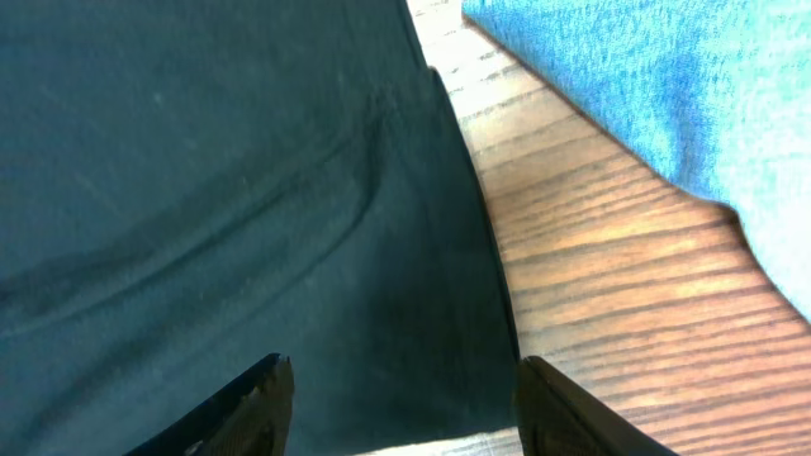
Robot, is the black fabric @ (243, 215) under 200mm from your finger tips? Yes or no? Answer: yes
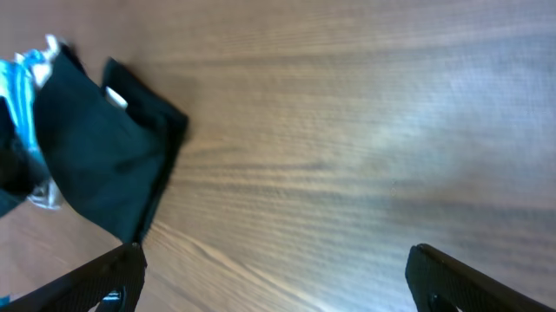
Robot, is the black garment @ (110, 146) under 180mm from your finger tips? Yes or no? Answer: no
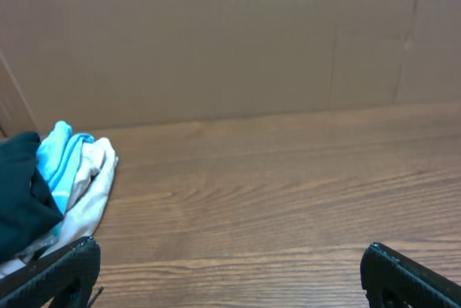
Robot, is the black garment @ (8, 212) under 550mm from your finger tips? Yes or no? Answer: yes
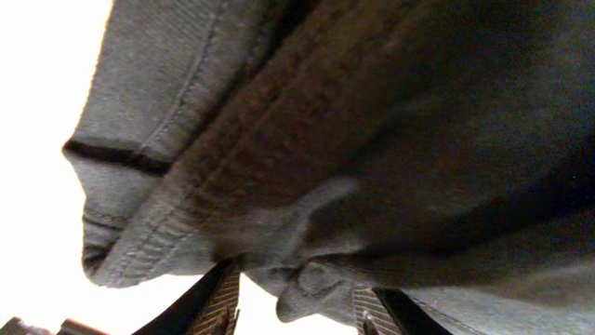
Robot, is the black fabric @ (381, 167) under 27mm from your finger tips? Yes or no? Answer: no
